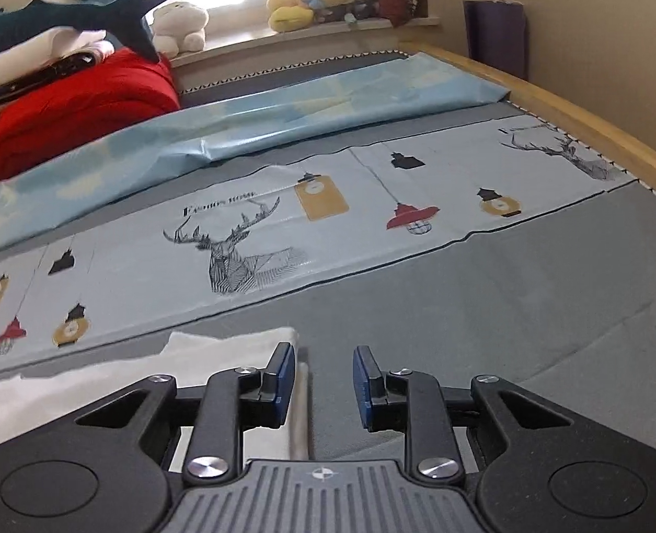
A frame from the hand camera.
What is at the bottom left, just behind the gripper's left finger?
It is a plain white cloth lying on the grey surface.
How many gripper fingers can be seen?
Two
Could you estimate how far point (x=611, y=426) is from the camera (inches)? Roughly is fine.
About 10 in from the camera.
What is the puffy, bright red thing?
A folded quilt or cushion
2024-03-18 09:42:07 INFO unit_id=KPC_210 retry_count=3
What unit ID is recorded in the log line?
The unit ID recorded is KPC_210.
